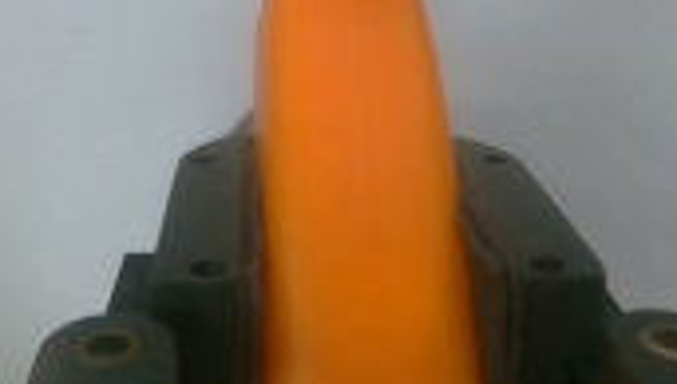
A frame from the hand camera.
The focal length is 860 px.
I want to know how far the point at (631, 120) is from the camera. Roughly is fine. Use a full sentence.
Measured from the camera, the point at (631, 120) is 162 millimetres away.
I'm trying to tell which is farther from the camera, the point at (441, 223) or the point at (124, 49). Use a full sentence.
When the point at (441, 223) and the point at (124, 49) are compared by camera distance, the farther is the point at (124, 49).
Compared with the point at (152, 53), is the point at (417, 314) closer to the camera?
yep
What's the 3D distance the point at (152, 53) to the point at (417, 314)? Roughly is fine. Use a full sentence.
The actual distance between the point at (152, 53) and the point at (417, 314) is close to 131 millimetres.
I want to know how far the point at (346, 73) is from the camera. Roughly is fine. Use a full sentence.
The point at (346, 73) is at a depth of 82 millimetres.
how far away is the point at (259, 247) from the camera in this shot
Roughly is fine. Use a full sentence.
The scene depth at the point at (259, 247) is 84 millimetres.
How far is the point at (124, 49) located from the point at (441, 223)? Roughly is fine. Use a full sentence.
Taking depth into account, the point at (124, 49) and the point at (441, 223) are 131 millimetres apart.
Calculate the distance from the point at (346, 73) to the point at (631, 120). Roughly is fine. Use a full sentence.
The straight-line distance between the point at (346, 73) and the point at (631, 120) is 96 millimetres.
